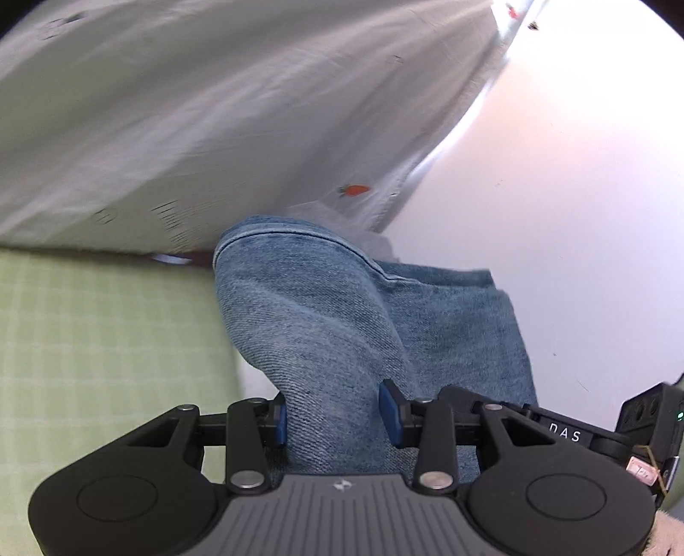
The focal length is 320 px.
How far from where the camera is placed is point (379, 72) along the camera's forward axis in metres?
0.40

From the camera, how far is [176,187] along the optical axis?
38.5cm

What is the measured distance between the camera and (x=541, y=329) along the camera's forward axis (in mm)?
459

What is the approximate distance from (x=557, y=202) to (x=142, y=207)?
25.91 inches

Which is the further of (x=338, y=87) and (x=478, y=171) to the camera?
(x=478, y=171)

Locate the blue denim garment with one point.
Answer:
[342,325]

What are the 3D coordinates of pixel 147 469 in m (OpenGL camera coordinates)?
(-0.044, -0.036, -0.056)

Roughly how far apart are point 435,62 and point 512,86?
0.648 feet

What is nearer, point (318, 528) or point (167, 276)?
point (318, 528)

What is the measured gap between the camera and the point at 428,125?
1.725 ft

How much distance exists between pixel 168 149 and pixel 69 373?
305 mm

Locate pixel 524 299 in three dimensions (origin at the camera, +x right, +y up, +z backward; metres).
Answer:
(0.310, 0.015, -0.480)

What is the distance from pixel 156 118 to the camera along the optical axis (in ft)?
1.02

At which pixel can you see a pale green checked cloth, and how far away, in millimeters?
(98,342), 314 millimeters

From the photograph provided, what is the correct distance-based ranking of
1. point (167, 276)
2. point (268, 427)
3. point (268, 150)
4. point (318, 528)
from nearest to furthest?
point (318, 528), point (268, 427), point (268, 150), point (167, 276)

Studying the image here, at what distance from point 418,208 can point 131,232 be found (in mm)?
520

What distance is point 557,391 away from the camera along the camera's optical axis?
431 mm

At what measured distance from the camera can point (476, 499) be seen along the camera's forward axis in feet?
0.17

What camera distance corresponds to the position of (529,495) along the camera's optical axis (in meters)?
0.05
